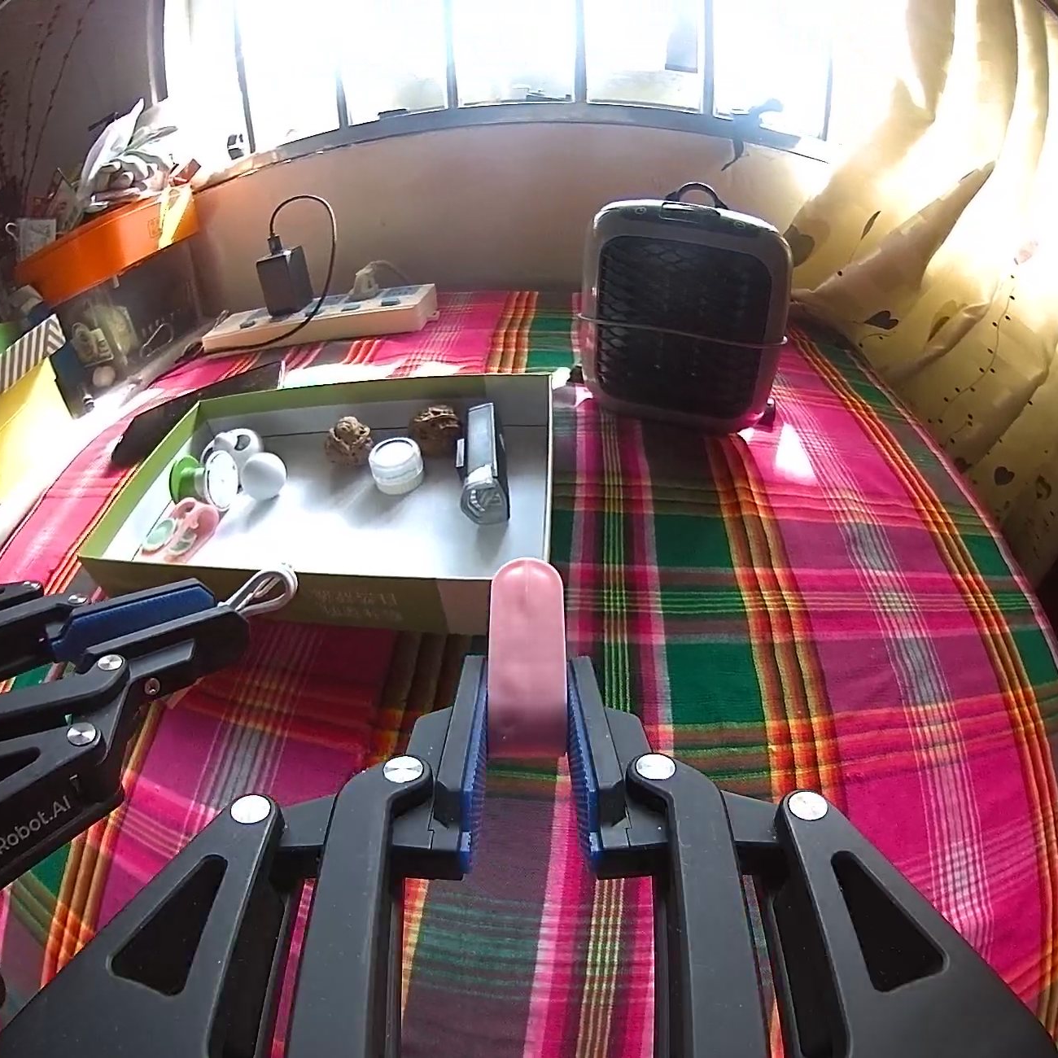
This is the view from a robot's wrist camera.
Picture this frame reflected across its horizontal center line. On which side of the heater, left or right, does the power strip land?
left
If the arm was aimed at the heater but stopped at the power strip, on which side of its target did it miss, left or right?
left
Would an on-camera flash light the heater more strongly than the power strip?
yes
